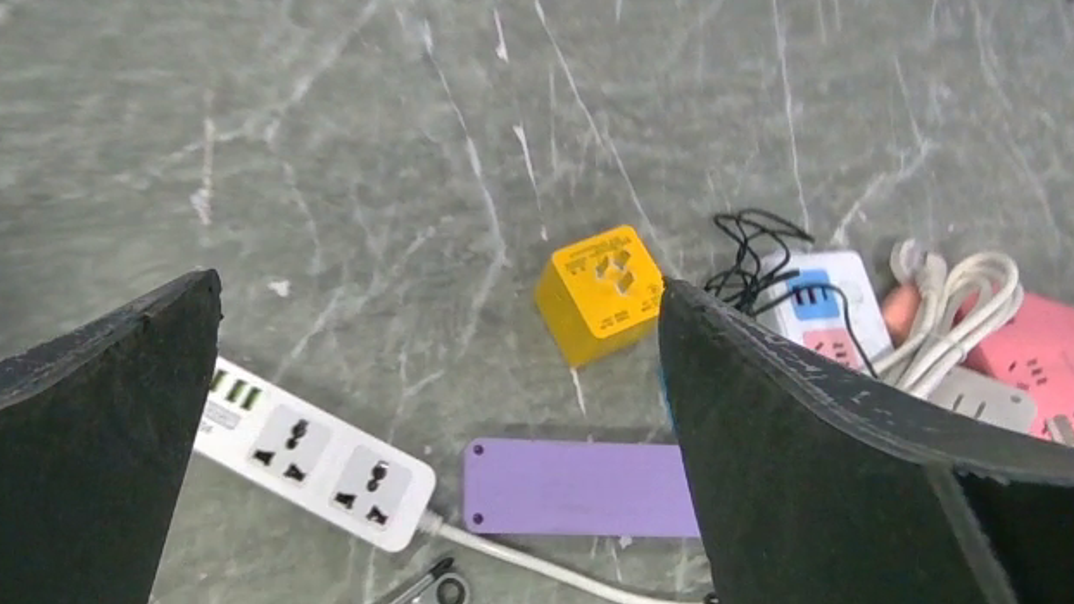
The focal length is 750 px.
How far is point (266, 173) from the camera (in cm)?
50.7
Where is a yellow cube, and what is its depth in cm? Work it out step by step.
Location: (601, 283)
Endpoints: (544, 318), (659, 269)
Size in the image = sqrt((659 - 544)**2 + (318 - 269)**2) = 125 px
Physical size ~ 7.8 cm
Distance from the camera = focal length * physical size / size in the image = 750 * 7.8 / 125 = 46.8 cm
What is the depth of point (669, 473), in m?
0.428
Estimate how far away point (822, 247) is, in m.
0.555
